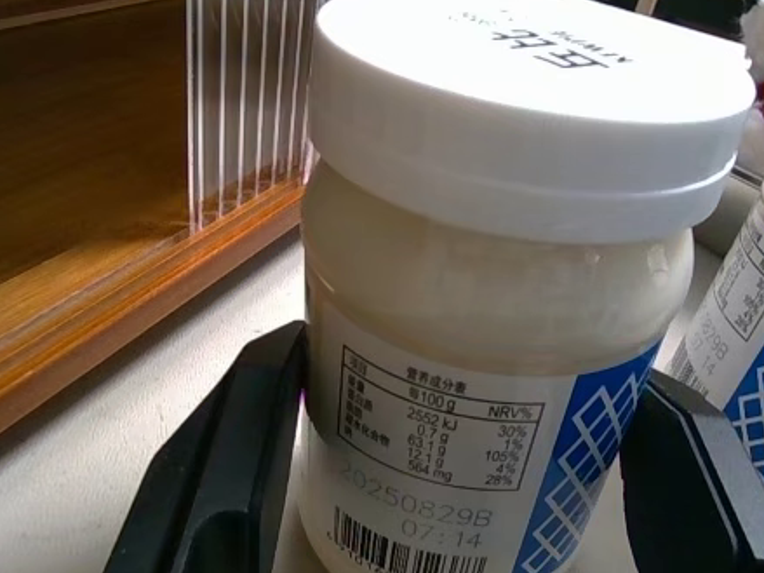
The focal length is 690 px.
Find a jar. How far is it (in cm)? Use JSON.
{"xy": [524, 155], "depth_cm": 6.6}
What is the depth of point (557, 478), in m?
0.093
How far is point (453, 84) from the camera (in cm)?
6.7
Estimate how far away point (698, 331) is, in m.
0.161
